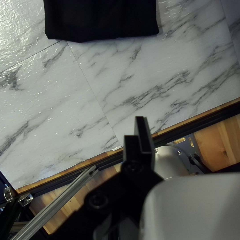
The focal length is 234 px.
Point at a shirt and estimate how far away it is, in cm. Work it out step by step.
Location: (102, 18)
Endpoints: (45, 21), (156, 21)
Size in pixels = 156 − 45 = 111 px
Real size ≈ 21.3 cm
Depth = focal length × real size ÷ size in pixels = 234 × 21.3 ÷ 111 = 44.9 cm
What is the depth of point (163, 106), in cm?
53.1
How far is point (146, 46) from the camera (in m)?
0.484
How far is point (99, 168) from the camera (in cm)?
57.5
